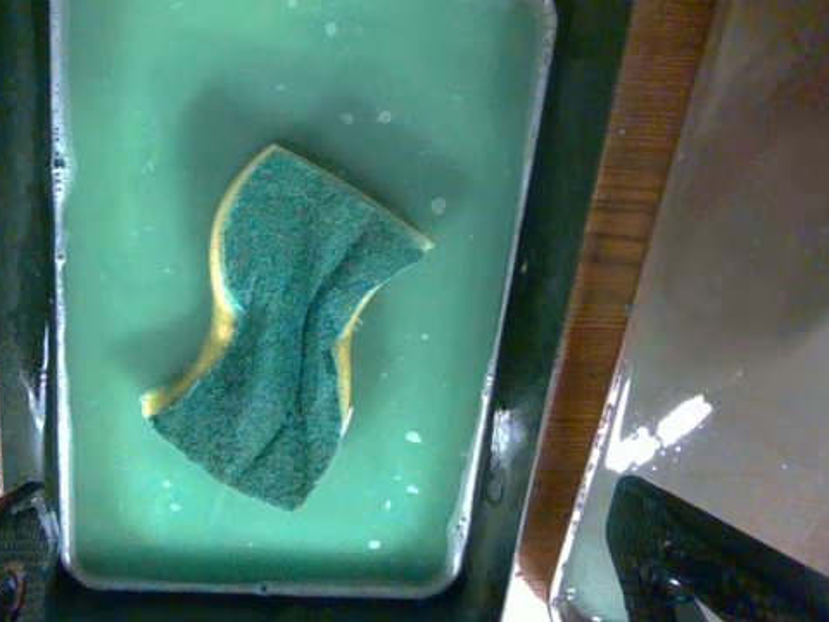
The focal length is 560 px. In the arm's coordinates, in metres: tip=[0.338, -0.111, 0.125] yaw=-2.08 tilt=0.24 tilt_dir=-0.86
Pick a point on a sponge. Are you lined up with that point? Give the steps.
Sponge: pixel (275, 329)
Spot straight below the gripper: (311, 334)
Gap right in the image ≈ -0.013 m
Gap up in the image ≈ 0.002 m
Image right, in the arm's axes = (cos(yaw), sin(yaw)) = (cos(-2.08), sin(-2.08)) = (-0.487, -0.873)
Image up, in the arm's axes = (-sin(yaw), cos(yaw)) = (0.873, -0.487)
Move = gap right · image right + gap up · image up = -0.013 · (-0.487, -0.873) + 0.002 · (0.873, -0.487) = (0.008, 0.010) m
New position = tip + move = (0.338, -0.111) + (0.008, 0.010) = (0.346, -0.101) m
Length of the move = √(0.008² + 0.010²) = 0.013 m
Lined up (within 0.02 m)? 0.013 < 0.02, so yes
